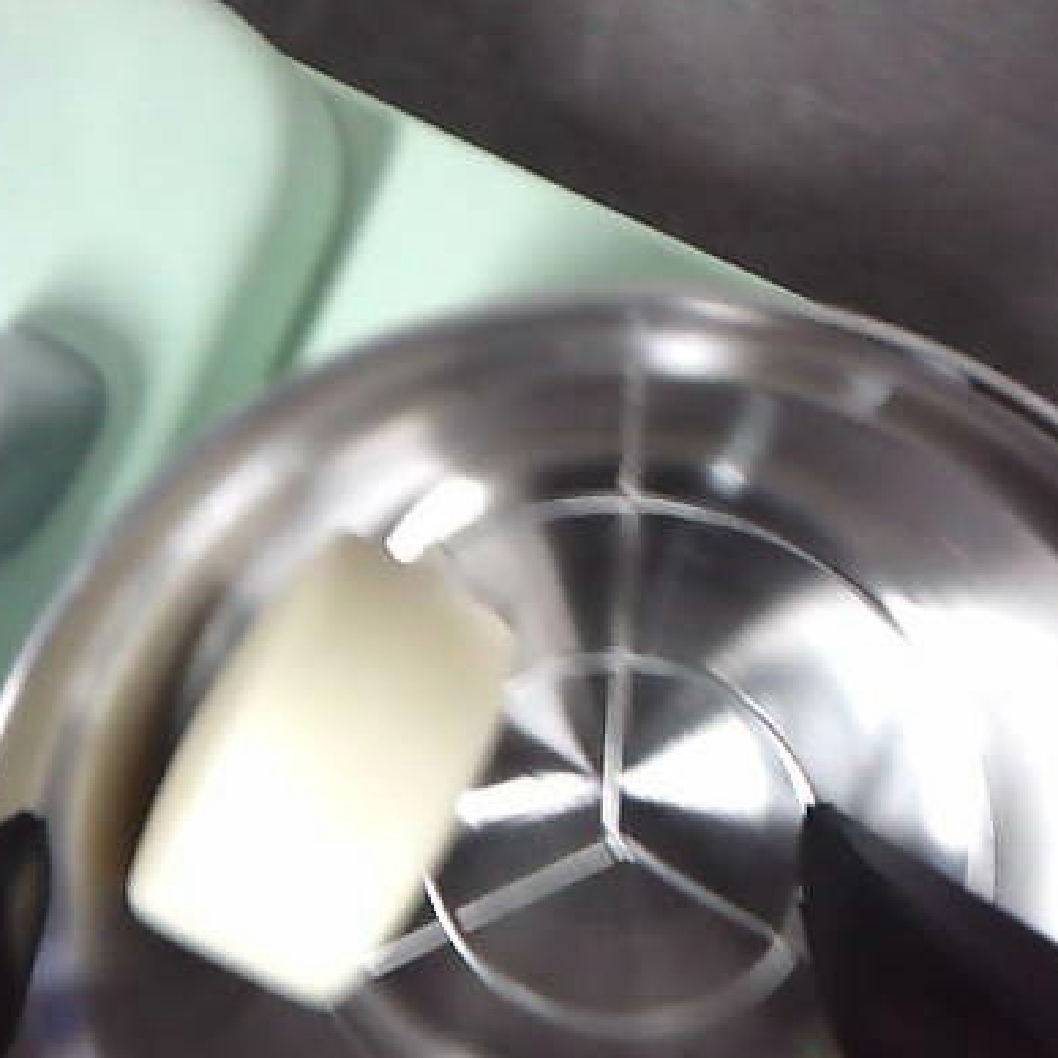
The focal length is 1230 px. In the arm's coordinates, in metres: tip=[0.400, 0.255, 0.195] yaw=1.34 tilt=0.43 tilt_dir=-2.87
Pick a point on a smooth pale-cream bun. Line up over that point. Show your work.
Smooth pale-cream bun: at (320, 770)
Where the gripper would land: (485, 790)
Error right in the picture ≈ -0.019 m
Error up in the picture ≈ 0.004 m
Picture right, in the arm's axes = (cos(yaw), sin(yaw)) = (cos(1.34), sin(1.34)) = (0.229, 0.973)
Picture up, in the arm's axes = (-sin(yaw), cos(yaw)) = (-0.973, 0.229)
Move = error right · picture right + error up · picture up = -0.019 · (0.229, 0.973) + 0.004 · (-0.973, 0.229) = (-0.008, -0.018) m
Goal = tip + move = (0.400, 0.255) + (-0.008, -0.018) = (0.392, 0.237) m
Distance to move = √((-0.008)² + (-0.018)²) = 0.01970 m
Lined up to begin with (within 0.02 m)? 0.01970 < 0.02, so yes
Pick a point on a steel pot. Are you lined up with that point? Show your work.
Steel pot: at (729, 723)
Where the gripper would land: (485, 790)
Error right in the picture ≈ 0.031 m
Error up in the picture ≈ 0.005 m
Picture right, in the arm's axes = (cos(yaw), sin(yaw)) = (cos(1.34), sin(1.34)) = (0.229, 0.973)
Picture up, in the arm's axes = (-sin(yaw), cos(yaw)) = (-0.973, 0.229)
Move = error right · picture right + error up · picture up = 0.031 · (0.229, 0.973) + 0.005 · (-0.973, 0.229) = (0.002, 0.031) m
Goal = tip + move = (0.400, 0.255) + (0.002, 0.031) = (0.402, 0.286) m
Distance to move = √(0.002² + 0.031²) = 0.031 m
Lined up (within 0.02 m)? 0.031 ≥ 0.02, so no
